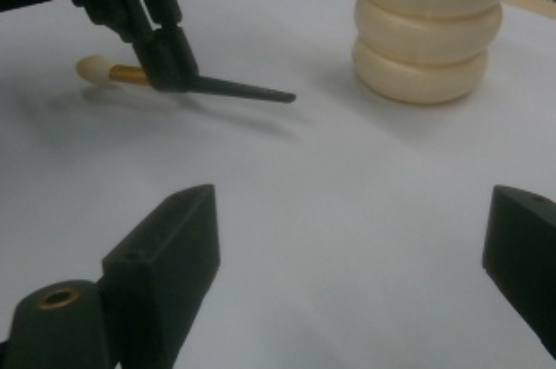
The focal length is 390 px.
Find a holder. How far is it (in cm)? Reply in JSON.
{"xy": [427, 38], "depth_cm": 24.7}
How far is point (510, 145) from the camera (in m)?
0.259
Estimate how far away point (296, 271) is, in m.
0.197
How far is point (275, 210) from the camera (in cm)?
22.4
